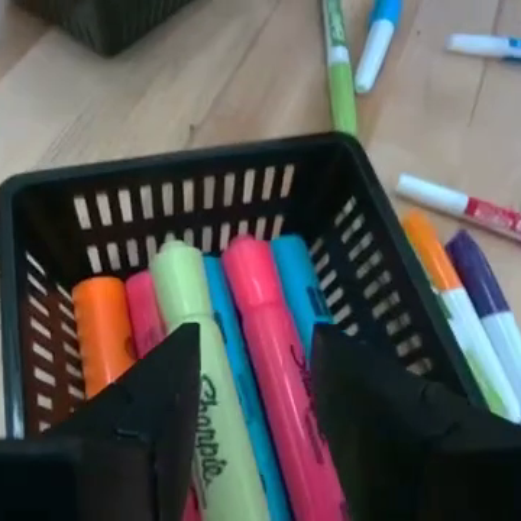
- the orange marker near x=99, y=294 approach depth from the jaw tips: 1.8 inches
- fingertip distance (the pink marker near x=275, y=345): 1.4 inches
- the orange marker near x=99, y=294 side relative to gripper (left/right): left
- gripper tip distance to the light-blue marker near x=220, y=297: 1.8 inches
